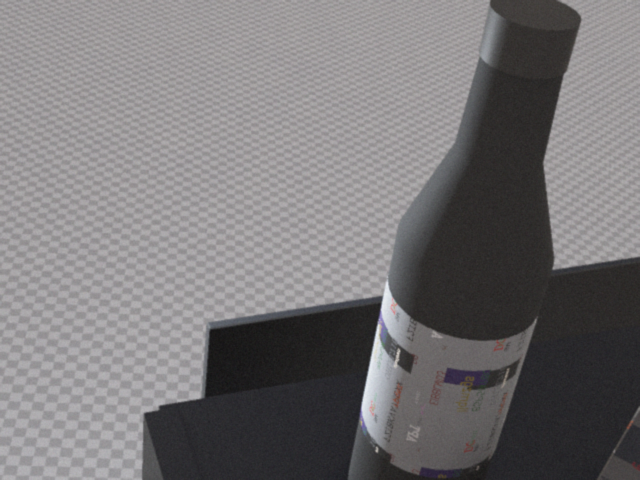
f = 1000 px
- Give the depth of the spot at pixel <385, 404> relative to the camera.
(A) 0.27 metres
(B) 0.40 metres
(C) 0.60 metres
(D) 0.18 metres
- (B)
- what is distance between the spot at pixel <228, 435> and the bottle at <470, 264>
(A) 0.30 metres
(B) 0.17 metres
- (B)
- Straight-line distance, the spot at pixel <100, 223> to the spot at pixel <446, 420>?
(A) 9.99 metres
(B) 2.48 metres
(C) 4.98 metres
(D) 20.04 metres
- (B)
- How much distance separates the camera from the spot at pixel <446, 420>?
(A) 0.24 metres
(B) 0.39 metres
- (B)
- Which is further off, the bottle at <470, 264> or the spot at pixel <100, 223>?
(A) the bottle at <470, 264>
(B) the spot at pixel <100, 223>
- (B)
